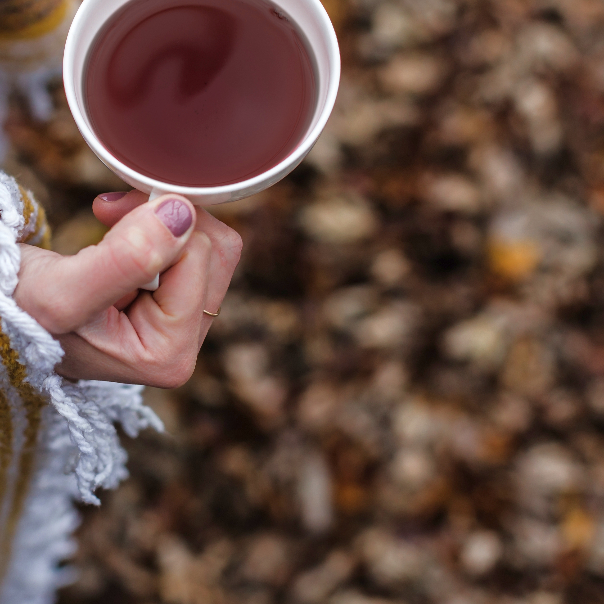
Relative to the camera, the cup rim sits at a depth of twenty-nine centimetres.
